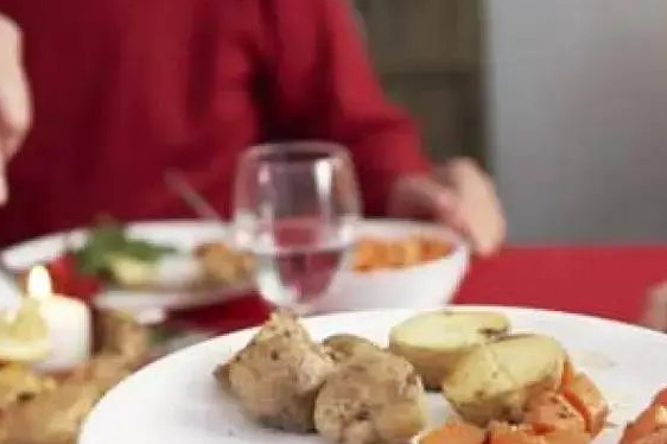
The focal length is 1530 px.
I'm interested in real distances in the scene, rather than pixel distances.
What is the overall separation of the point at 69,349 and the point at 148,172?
0.95 meters

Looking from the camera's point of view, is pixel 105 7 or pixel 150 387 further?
pixel 105 7

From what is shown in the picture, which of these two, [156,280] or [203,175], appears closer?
[156,280]

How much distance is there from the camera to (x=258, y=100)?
2120 mm

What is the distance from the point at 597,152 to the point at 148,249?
2340 mm

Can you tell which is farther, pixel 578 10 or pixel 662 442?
pixel 578 10

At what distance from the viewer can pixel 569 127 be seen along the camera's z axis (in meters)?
3.63

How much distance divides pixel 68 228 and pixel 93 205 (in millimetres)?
59

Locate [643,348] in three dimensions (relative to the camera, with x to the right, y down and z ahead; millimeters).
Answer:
(167, 68, 825)

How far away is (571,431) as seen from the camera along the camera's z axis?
71 cm

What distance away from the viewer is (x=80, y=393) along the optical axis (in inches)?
35.7

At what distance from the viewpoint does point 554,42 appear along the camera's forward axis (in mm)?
3565

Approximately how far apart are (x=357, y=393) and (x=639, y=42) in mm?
2940

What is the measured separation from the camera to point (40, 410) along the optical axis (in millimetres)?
896

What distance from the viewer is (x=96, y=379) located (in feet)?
3.08

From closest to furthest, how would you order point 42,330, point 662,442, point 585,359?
point 662,442 → point 585,359 → point 42,330

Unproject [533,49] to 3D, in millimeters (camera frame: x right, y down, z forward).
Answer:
(466, -403, 3577)

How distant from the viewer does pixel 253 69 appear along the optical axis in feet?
6.85

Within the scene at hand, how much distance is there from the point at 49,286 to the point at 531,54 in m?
2.58

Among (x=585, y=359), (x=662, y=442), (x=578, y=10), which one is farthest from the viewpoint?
(x=578, y=10)

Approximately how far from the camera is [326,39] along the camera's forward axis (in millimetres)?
2041

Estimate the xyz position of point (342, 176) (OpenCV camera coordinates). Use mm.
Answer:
(7, -37, 1240)

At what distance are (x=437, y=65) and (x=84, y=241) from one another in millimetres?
2019
